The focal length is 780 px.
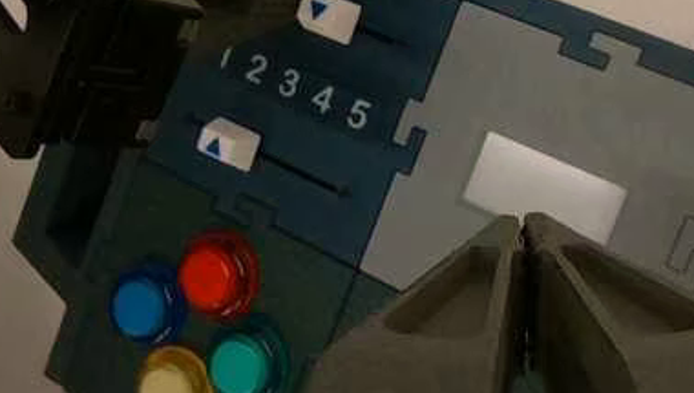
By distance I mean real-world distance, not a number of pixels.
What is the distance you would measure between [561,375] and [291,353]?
0.603 feet

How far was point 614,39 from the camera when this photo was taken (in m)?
0.23

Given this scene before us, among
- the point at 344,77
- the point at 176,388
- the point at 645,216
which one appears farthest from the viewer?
the point at 176,388

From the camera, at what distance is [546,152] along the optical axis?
24.1 centimetres

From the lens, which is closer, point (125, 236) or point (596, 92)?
point (596, 92)

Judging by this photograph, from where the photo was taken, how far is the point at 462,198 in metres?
0.26

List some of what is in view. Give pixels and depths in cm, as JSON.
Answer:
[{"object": "top slider", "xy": [333, 19], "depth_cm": 27.1}]

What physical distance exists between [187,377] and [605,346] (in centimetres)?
24.0

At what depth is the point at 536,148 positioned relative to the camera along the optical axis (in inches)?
9.57

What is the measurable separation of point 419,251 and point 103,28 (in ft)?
0.46

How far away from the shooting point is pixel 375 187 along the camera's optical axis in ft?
0.89

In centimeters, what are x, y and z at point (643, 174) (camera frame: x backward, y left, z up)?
(-22.7, -9.0, 0.6)

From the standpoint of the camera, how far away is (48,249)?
34.1 cm

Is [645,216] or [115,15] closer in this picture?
[115,15]

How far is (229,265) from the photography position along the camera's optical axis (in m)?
0.29

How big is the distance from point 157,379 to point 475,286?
0.739 ft

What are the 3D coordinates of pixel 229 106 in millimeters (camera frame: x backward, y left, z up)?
(-295, 42, 34)

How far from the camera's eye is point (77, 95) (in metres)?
0.16
